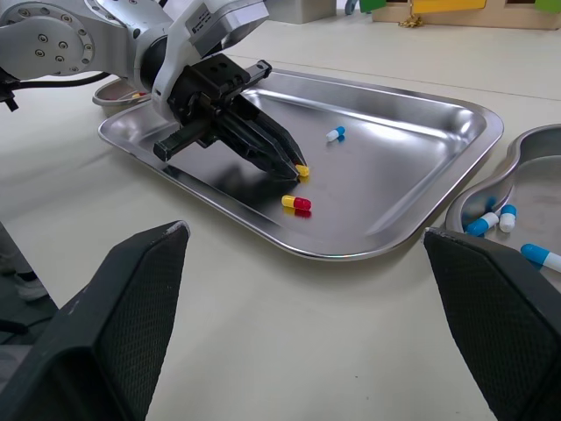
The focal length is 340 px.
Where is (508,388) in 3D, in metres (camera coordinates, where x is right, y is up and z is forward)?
(0.045, -0.035, 0.067)

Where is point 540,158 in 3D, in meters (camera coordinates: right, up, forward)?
(0.177, 0.036, 0.231)

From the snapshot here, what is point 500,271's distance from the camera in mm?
69

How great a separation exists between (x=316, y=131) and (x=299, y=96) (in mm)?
80

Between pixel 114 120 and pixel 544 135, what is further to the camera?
pixel 114 120

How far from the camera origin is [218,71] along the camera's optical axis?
0.244m

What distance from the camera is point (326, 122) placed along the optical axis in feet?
1.073

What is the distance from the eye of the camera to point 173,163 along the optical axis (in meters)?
0.299

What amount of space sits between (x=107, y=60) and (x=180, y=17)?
89 millimetres

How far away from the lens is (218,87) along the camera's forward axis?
234mm

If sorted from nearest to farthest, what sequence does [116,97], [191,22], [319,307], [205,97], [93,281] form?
[93,281]
[319,307]
[191,22]
[205,97]
[116,97]

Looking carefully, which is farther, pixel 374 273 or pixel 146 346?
pixel 374 273

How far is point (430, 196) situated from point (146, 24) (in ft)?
0.758

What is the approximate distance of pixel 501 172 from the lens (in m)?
0.190

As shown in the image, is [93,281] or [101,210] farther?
[101,210]

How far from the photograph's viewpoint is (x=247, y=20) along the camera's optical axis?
7.92 inches

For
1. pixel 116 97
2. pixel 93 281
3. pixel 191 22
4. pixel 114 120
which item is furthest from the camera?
pixel 116 97

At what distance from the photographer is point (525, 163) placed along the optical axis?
22.9 cm

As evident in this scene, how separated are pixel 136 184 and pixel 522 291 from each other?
27.8 centimetres

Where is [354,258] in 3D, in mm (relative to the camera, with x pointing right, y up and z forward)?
(34, -22, 158)

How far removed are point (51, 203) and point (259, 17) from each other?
0.220m

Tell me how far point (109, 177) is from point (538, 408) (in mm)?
316

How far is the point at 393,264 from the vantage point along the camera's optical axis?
0.591 feet
